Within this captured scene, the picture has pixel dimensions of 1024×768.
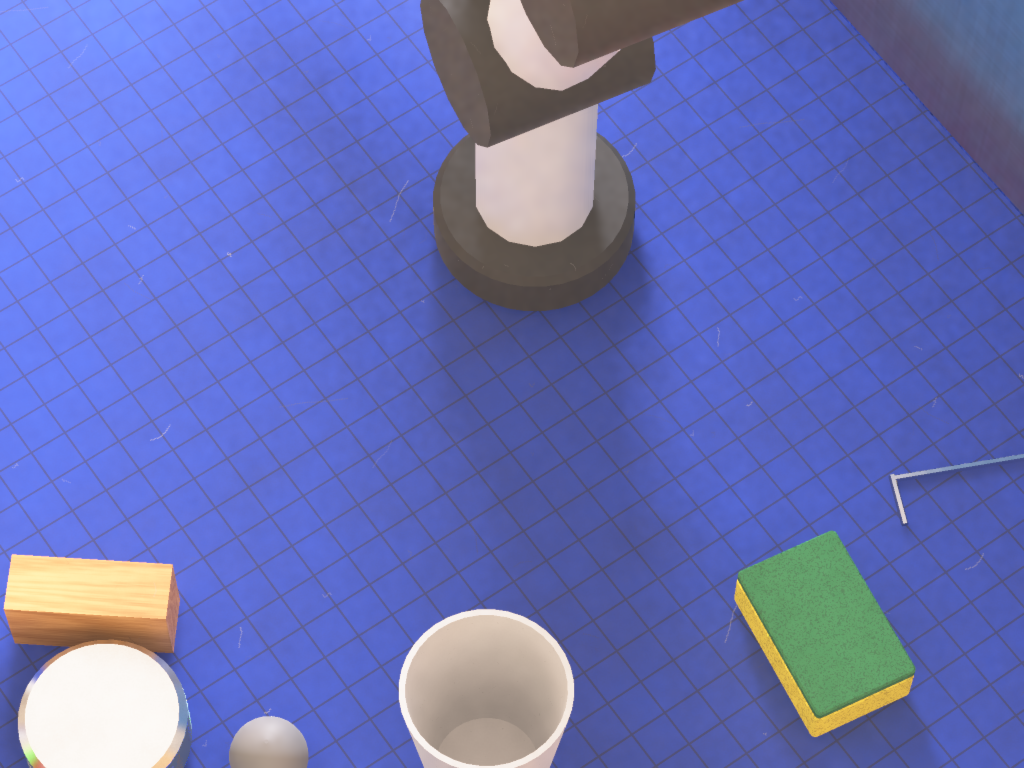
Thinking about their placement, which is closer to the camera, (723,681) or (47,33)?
(723,681)

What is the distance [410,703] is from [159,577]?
0.532 feet

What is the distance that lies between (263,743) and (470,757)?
109mm

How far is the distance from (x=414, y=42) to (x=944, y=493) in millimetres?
403

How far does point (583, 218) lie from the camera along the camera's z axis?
1.770m

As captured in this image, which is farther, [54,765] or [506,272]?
[506,272]

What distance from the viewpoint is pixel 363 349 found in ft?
5.835

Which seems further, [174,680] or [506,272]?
[506,272]

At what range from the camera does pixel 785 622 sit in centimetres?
166.9

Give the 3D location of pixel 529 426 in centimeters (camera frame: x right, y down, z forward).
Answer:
(0.9, 2.3, 175.7)

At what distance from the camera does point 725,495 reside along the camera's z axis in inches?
68.43

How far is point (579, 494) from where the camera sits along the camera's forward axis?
173.8cm

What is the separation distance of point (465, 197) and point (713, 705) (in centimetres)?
31.2

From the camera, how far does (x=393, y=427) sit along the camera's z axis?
1756mm

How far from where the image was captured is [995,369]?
1774 millimetres

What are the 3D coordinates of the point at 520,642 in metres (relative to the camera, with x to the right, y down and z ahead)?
(0.004, 0.126, 1.605)

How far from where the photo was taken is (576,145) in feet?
5.558
